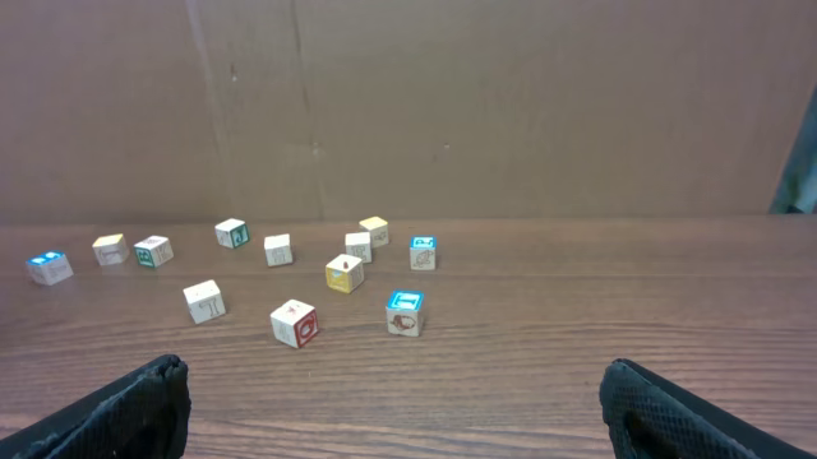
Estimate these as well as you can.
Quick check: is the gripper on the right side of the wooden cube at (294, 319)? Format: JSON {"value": true}
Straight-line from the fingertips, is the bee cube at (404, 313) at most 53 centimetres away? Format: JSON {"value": true}
